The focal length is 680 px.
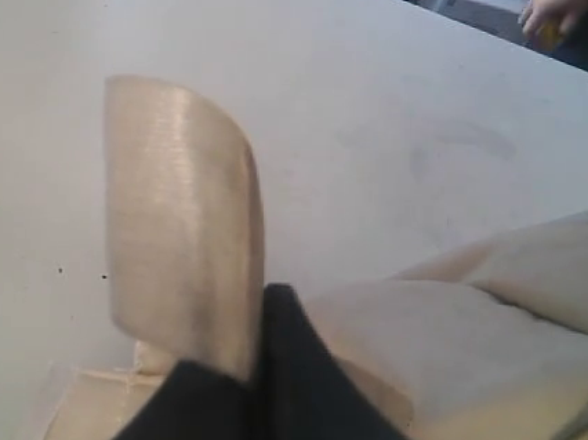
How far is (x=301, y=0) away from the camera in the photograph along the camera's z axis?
615 mm

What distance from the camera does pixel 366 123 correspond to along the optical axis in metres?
0.518

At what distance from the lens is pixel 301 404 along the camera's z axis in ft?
0.268

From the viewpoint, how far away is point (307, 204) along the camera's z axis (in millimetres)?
451

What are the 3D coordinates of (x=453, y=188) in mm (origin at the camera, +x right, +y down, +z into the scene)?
(112, -23, 492)

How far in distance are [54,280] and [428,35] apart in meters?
0.408

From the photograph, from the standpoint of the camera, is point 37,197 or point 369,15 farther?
point 369,15

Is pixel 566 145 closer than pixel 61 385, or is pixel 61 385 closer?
pixel 61 385

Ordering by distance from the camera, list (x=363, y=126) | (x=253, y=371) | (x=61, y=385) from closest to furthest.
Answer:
(x=253, y=371) → (x=61, y=385) → (x=363, y=126)

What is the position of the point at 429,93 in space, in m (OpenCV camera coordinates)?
(0.111, -0.105, 0.561)

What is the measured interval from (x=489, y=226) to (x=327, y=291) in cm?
13.4

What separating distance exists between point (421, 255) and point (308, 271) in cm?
7.8

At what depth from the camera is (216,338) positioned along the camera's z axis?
3.79 inches

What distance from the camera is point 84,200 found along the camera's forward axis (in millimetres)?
410

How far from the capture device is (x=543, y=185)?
0.514 m

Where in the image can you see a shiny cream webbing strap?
(184, 226)

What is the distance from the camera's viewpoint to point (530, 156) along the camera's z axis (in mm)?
533

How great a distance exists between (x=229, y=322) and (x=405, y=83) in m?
0.490
